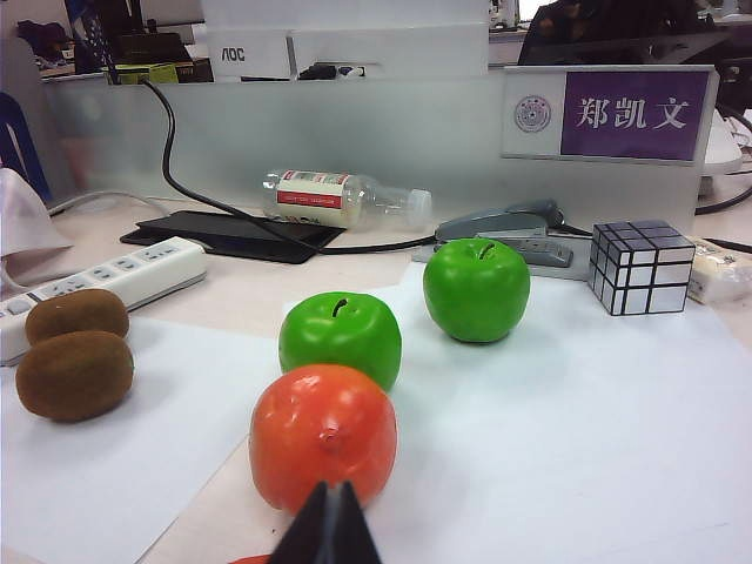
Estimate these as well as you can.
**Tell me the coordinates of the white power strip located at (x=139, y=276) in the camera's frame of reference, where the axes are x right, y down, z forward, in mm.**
(-226, -3, 498)

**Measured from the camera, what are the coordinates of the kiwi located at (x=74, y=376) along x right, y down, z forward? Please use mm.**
(-201, 63, 350)

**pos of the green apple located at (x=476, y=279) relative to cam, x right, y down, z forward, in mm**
(66, -1, 377)

